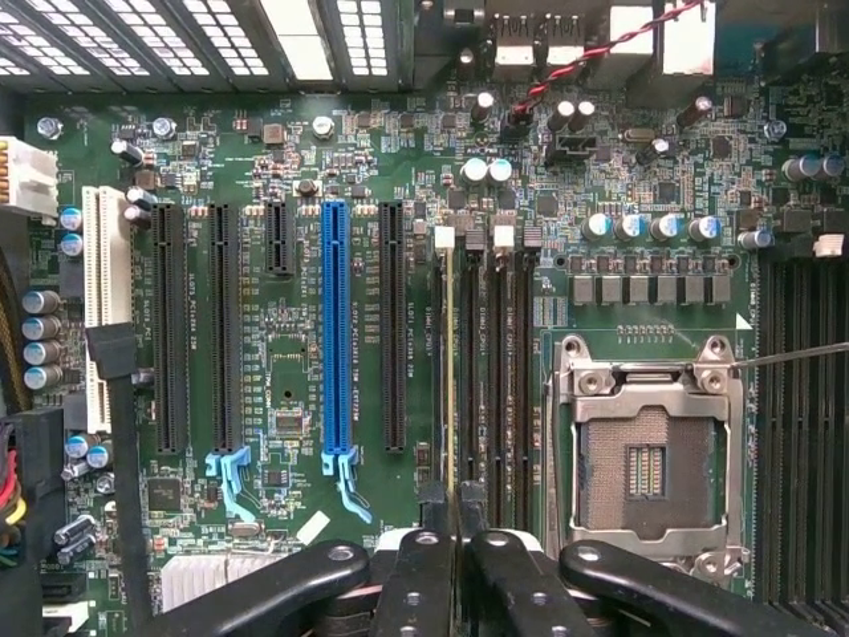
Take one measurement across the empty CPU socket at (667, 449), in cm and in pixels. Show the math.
Real size ≈ 6.5 cm
Opposite edges: (572, 449), (740, 449)
Size in pixels = 740 − 572 = 168 px
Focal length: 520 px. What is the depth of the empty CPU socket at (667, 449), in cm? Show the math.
Depth = focal length × real size / size in pixels = 520 × 6.5 / 168 = 20.1 cm
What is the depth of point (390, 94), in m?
0.193
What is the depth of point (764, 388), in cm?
19.8
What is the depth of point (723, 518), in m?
0.195
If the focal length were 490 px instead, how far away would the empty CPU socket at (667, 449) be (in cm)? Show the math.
Depth = focal length × real size / size in pixels = 490 × 6.5 / 168 = 19.0 cm
